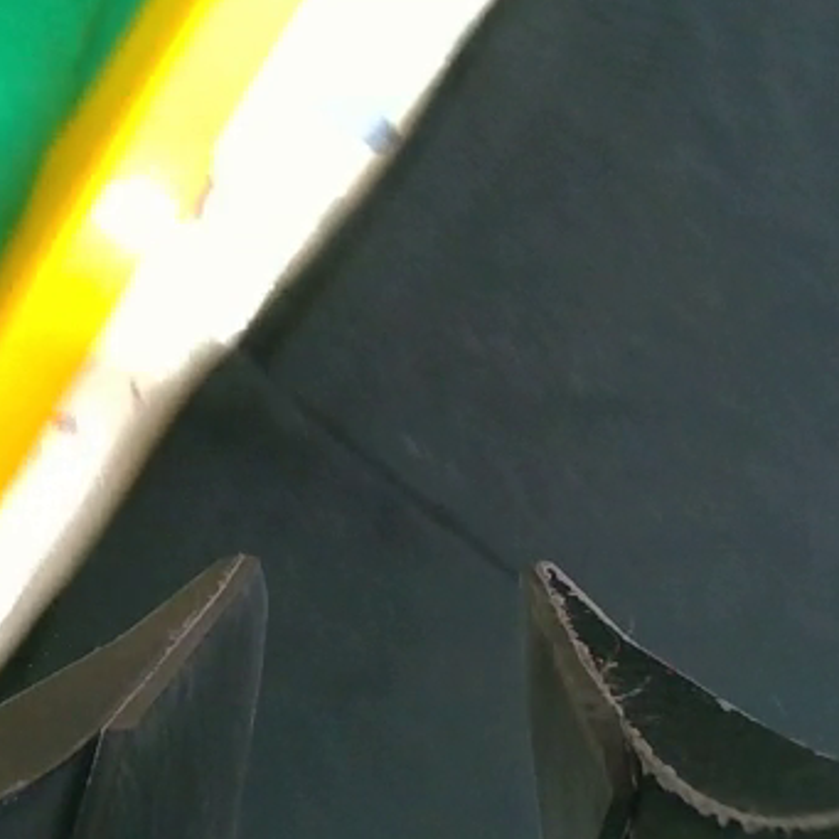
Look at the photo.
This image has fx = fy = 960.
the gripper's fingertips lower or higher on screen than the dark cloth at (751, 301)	lower
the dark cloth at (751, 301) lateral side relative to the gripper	right
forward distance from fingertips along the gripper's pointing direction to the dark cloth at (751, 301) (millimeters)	116
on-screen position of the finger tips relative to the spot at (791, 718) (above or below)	above
